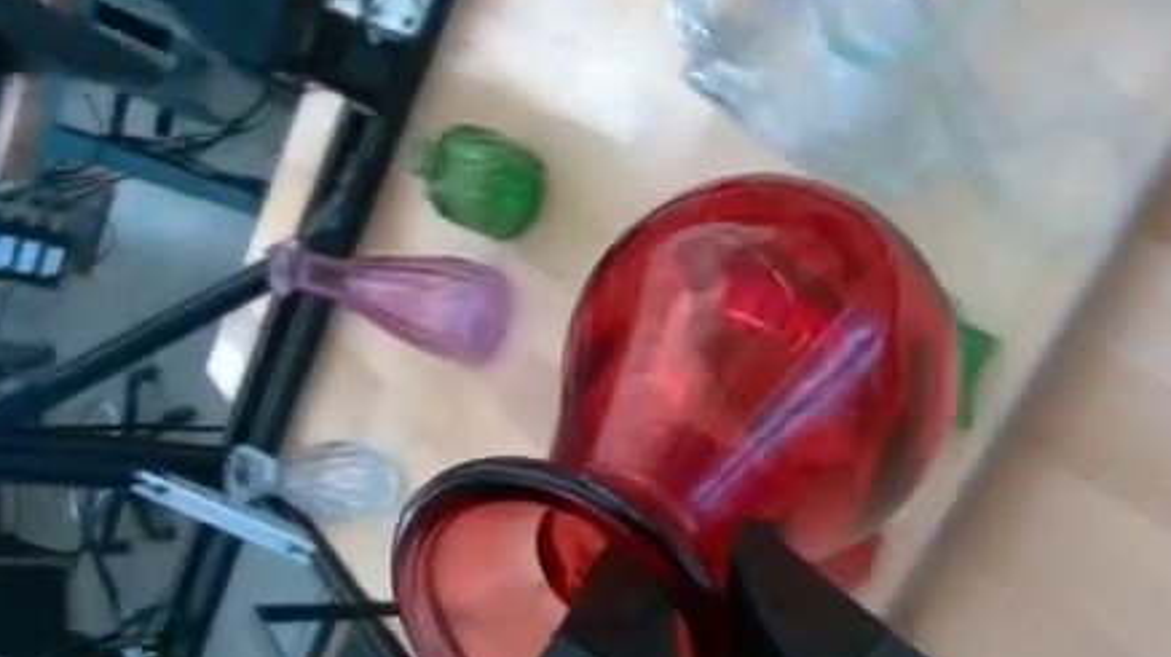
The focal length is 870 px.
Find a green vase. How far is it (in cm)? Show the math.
Position in the image: (480, 170)
Endpoints: (419, 154), (543, 204)
Apparent size = sqrt((543 - 419)^2 + (204 - 154)^2) = 134 px
True size ≈ 8.4 cm
Depth = focal length * true size / apparent size = 870 * 8.4 / 134 = 54.5 cm
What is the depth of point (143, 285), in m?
3.04
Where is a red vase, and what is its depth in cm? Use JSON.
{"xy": [759, 395], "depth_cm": 11.6}
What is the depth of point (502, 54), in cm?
62.2
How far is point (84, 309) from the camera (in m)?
3.18
